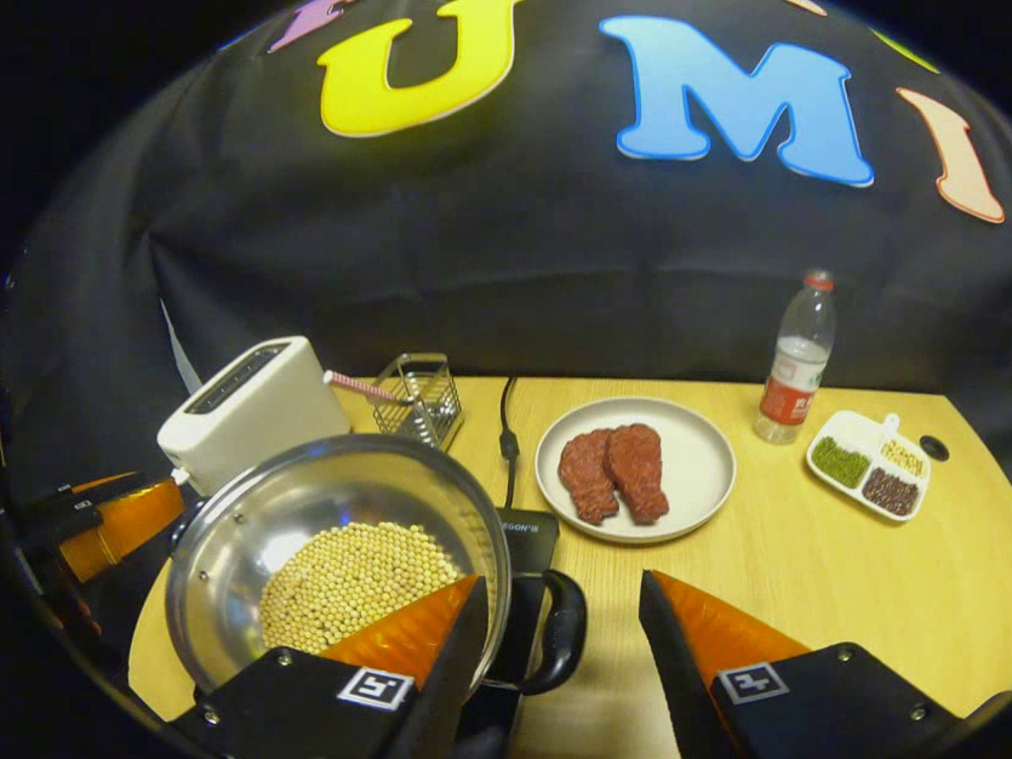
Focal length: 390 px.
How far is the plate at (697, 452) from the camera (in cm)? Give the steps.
Real size ≈ 20.9 cm
Edge pixels: (535, 469), (735, 469)
Size in pixels = 735 - 535 = 200 px
Depth = focal length × real size / size in pixels = 390 × 20.9 / 200 = 40.8 cm
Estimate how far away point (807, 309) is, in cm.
32.1
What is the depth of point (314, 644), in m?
0.169
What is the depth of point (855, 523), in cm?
30.6
